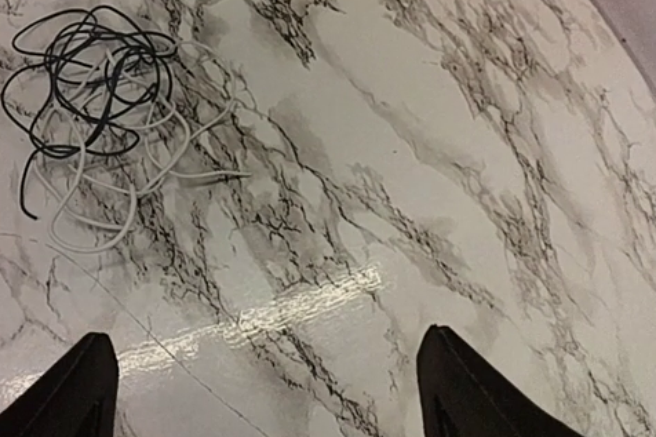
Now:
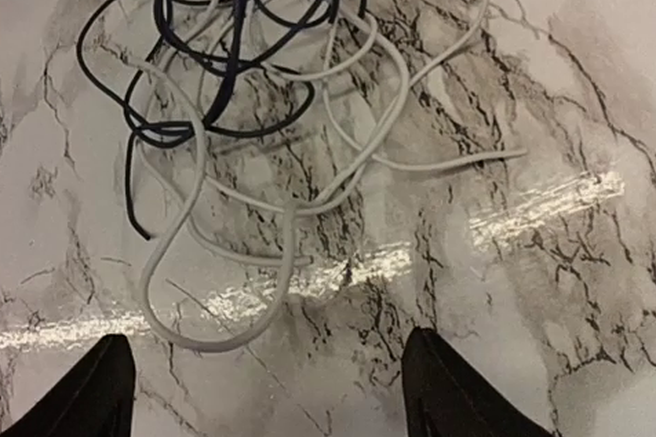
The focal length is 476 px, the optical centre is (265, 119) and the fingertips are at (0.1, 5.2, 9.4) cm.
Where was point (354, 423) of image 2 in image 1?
[165, 322]
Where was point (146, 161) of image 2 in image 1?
[37, 171]
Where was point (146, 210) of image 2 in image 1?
[33, 202]
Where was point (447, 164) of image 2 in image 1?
[211, 174]
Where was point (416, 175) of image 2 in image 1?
[192, 183]
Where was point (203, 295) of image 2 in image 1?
[70, 252]
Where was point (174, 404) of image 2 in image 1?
[50, 326]
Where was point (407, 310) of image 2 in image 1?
[189, 255]
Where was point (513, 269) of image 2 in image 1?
[246, 233]
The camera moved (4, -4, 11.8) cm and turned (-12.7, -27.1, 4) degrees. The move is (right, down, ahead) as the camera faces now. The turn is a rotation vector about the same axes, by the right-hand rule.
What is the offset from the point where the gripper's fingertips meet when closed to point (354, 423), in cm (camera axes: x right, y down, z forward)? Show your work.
Match in image 1: (165, 322)
Lens distortion: too large to triangulate
Depth by eye ~ 12.1 cm
Right of the camera ~ 2.7 cm
Down from the camera ~ 9.1 cm
Offset = (right, down, depth) - fingertips = (2.7, 9.1, 12.1) - (0.1, 5.2, 9.4) = (2.6, 3.9, 2.7) cm
If I closed now, would that point be between the fingertips? no
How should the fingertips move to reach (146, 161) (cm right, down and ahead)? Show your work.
Match in image 1: (37, 171)
Lens distortion: too large to triangulate
Depth by eye ~ 16.7 cm
Right of the camera = (x - centre x) * depth / focal length = (146 - 265) * 16.7 / 476 = -4.2 cm
Down from the camera = (y - centre y) * depth / focal length = (161 - 119) * 16.7 / 476 = 1.5 cm
Offset = (right, down, depth) - fingertips = (-4.2, 1.5, 16.7) - (0.1, 5.2, 9.4) = (-4.3, -3.7, 7.3) cm
If I closed now, would that point be between the fingertips? no
